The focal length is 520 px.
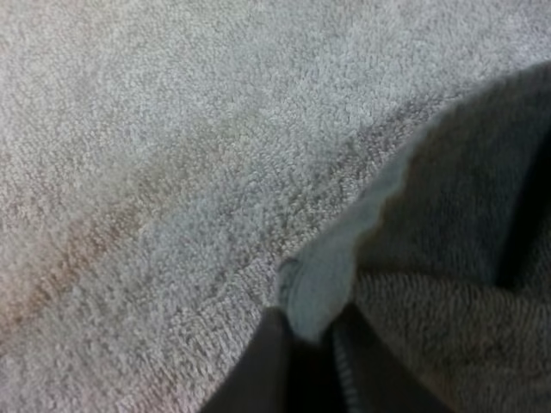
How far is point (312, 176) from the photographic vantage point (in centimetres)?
22.1

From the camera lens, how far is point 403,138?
0.737 feet

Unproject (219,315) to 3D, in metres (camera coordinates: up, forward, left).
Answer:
(-0.039, 0.205, 0.026)

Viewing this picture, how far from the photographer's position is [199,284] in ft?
0.682

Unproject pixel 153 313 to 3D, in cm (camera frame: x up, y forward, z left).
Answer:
(-3.8, 20.4, 5.2)

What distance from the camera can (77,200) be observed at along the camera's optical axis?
0.216m

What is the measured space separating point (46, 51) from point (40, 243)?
0.280ft

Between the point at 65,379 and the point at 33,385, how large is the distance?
0.039 feet

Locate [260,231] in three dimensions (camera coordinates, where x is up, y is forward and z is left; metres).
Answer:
(-0.006, 0.214, 0.011)

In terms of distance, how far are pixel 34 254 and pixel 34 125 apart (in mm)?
55

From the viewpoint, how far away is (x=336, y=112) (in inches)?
9.00

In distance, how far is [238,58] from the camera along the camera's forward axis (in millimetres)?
231

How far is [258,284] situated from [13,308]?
94 millimetres

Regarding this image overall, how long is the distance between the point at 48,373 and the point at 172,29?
0.151 meters

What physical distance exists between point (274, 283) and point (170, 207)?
0.053m

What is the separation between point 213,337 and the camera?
0.202m

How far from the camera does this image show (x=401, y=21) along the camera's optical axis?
0.237 meters

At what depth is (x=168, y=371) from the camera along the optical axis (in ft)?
0.652
